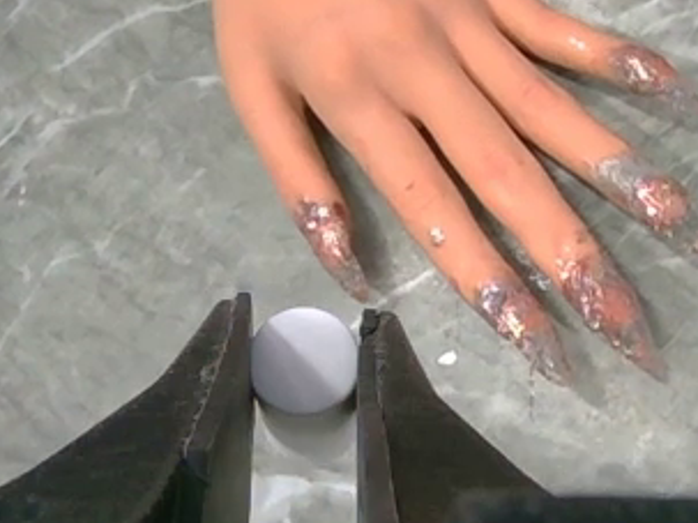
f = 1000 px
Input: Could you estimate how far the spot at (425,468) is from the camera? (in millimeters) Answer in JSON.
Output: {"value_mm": 85}
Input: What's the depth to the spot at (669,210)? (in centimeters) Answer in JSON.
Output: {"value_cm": 23.8}
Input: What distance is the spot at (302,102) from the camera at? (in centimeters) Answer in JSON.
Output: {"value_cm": 28.8}
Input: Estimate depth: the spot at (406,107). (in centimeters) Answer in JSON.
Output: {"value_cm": 26.6}
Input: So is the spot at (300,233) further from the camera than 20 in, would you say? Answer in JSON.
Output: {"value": false}
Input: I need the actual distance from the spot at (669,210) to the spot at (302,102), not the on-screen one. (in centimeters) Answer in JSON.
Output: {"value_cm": 10.8}
